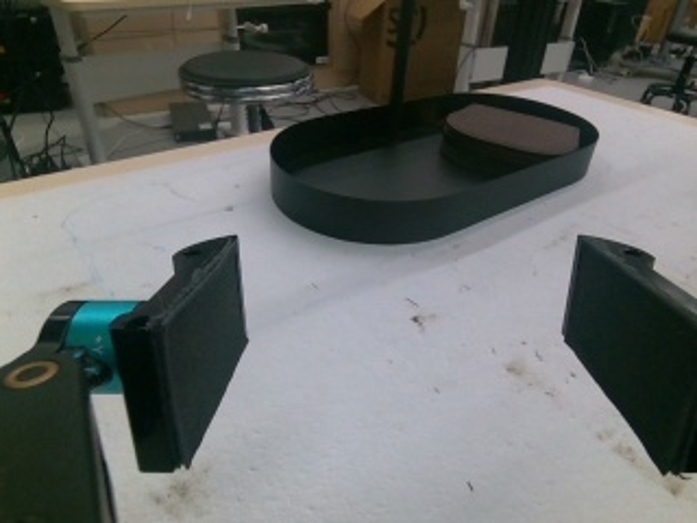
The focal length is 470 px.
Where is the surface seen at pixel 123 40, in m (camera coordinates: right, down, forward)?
(-0.750, -0.737, 1.590)

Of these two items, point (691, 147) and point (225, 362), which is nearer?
point (225, 362)

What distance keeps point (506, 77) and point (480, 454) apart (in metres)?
1.42

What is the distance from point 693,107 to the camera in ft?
9.18

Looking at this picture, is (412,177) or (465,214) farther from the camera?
(412,177)

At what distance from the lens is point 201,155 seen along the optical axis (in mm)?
390

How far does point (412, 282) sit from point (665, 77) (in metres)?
4.03

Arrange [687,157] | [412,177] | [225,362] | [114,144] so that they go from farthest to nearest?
[114,144] > [687,157] > [412,177] > [225,362]

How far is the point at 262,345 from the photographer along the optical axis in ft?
0.71

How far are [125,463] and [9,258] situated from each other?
0.16 m

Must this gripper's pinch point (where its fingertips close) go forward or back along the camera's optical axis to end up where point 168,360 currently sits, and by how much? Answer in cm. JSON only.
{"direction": "back", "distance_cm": 3.9}

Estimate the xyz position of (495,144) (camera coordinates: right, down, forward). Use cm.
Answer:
(11.8, -9.4, 37.6)

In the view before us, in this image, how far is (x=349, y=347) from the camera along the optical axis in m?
0.22

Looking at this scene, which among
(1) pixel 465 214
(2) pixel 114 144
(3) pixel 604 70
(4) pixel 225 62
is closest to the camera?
(1) pixel 465 214

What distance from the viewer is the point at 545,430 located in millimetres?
183

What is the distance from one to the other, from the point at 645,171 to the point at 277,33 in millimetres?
2556

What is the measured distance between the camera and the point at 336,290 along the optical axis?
0.25 metres

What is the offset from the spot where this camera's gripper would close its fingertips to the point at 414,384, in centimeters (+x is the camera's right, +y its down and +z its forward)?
(1.5, 4.5, 8.7)

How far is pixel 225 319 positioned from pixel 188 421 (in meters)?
0.02

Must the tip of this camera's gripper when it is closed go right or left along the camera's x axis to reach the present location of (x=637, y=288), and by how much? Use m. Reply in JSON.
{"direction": "right", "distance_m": 0.039}

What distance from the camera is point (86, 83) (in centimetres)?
152.6

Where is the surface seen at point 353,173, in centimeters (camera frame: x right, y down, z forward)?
(0.4, -6.9, 37.3)

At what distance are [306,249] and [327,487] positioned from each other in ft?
0.48

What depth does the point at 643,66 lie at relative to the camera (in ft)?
11.30

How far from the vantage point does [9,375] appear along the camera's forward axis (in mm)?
65

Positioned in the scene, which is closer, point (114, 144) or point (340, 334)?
point (340, 334)

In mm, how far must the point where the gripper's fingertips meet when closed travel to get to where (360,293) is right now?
138
